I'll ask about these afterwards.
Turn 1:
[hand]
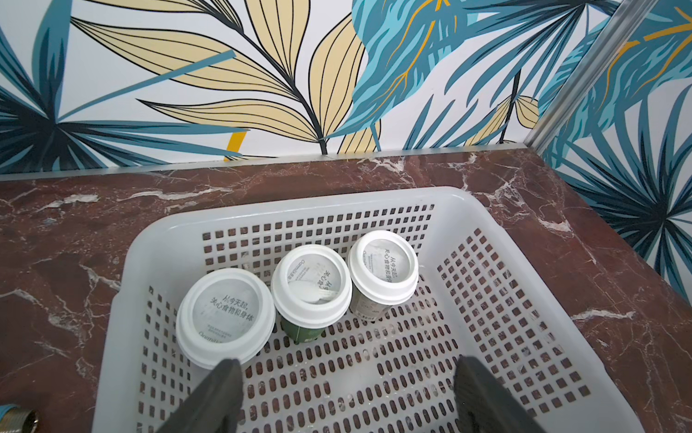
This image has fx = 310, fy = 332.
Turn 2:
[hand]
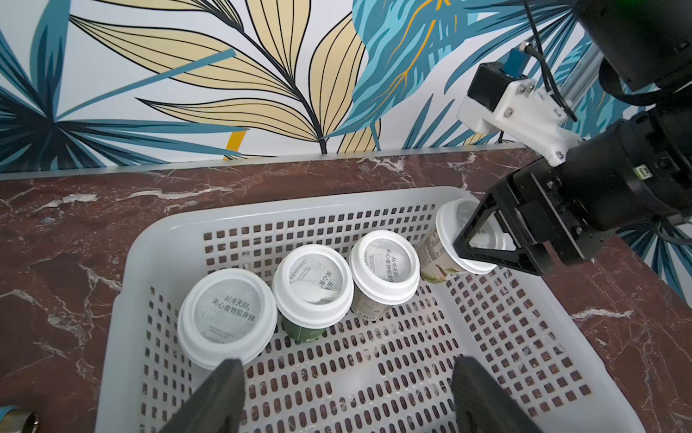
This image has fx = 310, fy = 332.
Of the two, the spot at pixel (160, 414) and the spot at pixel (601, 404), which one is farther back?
spot at pixel (601, 404)
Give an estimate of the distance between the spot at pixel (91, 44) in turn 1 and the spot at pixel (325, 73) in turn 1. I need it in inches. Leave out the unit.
10.7
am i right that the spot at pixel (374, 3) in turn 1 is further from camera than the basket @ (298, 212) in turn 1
yes
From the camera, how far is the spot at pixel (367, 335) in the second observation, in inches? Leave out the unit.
13.5
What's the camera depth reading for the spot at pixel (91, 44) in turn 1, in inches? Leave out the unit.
12.7
